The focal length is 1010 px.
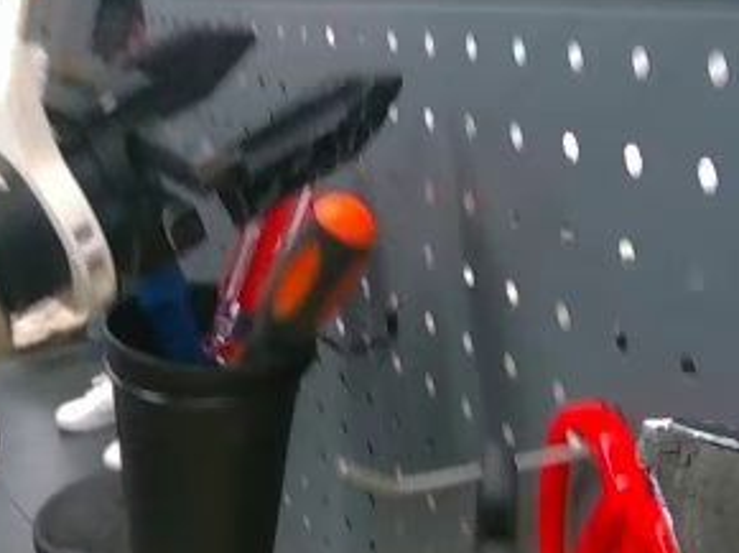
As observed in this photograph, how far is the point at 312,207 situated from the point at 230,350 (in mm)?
62

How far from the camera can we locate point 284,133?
0.33 metres

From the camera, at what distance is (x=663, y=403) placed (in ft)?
0.91

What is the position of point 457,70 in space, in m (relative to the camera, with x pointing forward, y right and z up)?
(0.336, 0.027, 0.067)

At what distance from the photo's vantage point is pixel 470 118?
13.22 inches

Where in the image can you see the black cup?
[197,462]

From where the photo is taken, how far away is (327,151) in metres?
0.34

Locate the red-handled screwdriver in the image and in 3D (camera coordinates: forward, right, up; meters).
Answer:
(261, 268), at (0.378, -0.041, 0.003)

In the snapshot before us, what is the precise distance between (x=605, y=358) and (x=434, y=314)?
0.305ft

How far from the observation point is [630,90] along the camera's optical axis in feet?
0.89

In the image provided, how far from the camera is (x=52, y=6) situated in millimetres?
286

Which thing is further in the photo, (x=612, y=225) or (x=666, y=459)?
(x=612, y=225)

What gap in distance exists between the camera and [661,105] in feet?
0.86

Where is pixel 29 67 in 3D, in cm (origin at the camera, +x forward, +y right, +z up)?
(28.1, -9.7, 6.0)

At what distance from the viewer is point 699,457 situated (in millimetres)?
102

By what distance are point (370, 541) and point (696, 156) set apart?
270 millimetres

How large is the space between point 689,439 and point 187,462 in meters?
0.29

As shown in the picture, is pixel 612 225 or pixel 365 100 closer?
pixel 612 225

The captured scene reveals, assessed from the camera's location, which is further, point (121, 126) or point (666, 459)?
point (121, 126)
